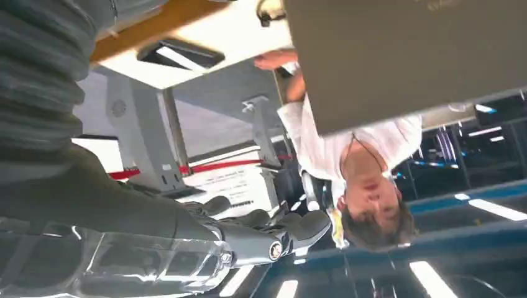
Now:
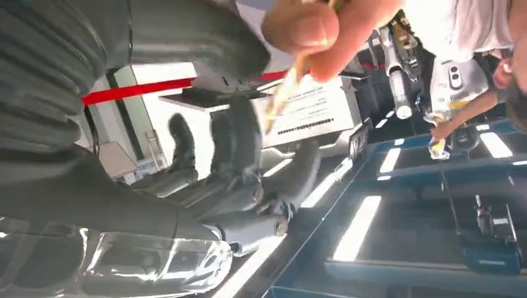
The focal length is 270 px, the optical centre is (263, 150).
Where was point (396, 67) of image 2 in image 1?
[306, 171]
